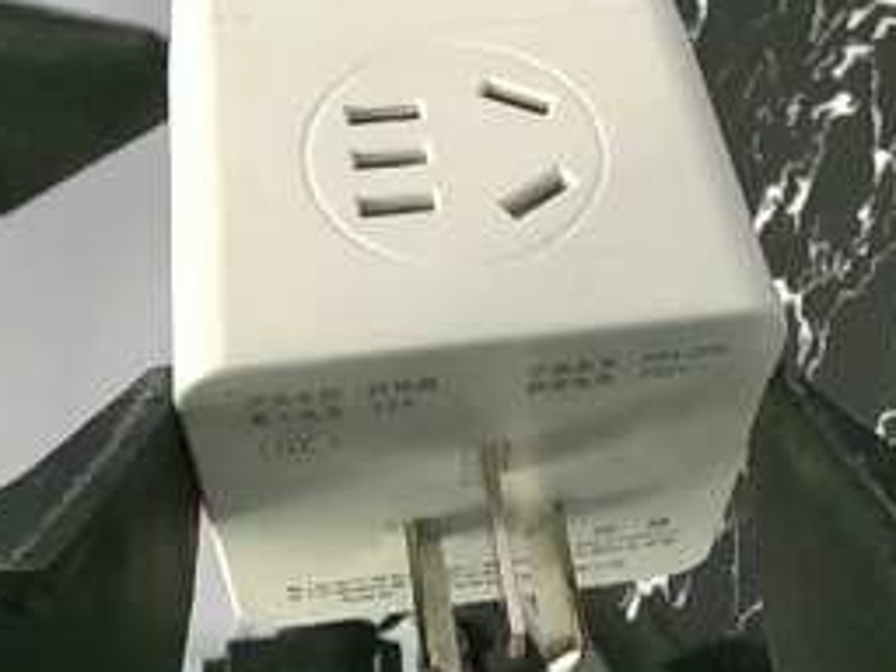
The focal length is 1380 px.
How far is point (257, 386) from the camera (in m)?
0.13
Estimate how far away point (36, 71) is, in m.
0.21
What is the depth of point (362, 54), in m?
0.15
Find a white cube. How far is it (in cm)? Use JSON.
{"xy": [467, 215], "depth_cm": 13.4}
